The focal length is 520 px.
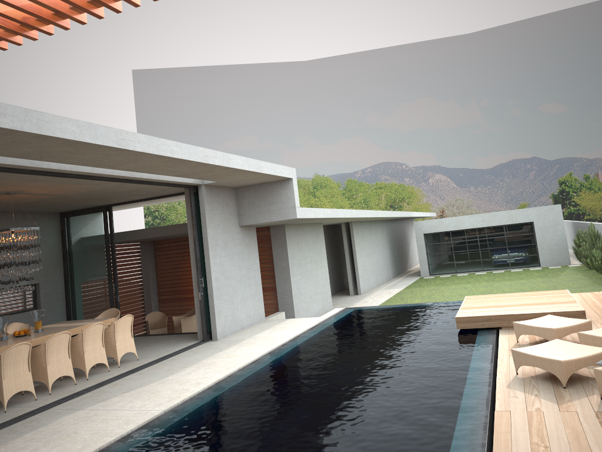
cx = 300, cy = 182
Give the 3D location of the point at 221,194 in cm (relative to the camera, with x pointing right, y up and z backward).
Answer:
(-179, -28, -1178)

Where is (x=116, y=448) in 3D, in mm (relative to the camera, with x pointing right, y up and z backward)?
(-1871, -2695, -5274)

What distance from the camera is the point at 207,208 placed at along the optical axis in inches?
438

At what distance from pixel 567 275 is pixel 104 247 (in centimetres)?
1680

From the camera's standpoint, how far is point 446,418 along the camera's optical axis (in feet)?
16.5

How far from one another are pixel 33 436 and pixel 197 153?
432 cm

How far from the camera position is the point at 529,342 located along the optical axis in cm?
760

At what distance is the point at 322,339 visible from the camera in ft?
31.4

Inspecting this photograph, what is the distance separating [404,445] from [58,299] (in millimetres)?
11058

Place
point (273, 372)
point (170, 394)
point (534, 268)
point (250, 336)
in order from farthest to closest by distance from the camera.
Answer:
point (534, 268) → point (250, 336) → point (273, 372) → point (170, 394)

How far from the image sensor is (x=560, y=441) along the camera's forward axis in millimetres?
4232

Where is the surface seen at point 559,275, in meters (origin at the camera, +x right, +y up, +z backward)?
(9.98, -3.60, -20.07)

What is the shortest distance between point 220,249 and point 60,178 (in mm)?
3989

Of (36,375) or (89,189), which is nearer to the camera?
(36,375)

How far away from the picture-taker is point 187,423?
19.0 ft

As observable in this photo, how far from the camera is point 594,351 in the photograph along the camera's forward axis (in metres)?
5.71

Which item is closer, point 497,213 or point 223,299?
point 223,299

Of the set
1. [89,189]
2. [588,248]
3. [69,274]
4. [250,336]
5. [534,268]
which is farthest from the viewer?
[534,268]

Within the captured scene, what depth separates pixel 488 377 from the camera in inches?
243

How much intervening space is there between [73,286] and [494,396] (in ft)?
35.5

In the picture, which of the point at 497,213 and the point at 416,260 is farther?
the point at 416,260

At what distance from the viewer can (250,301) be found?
12.3 metres

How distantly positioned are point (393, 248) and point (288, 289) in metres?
14.5
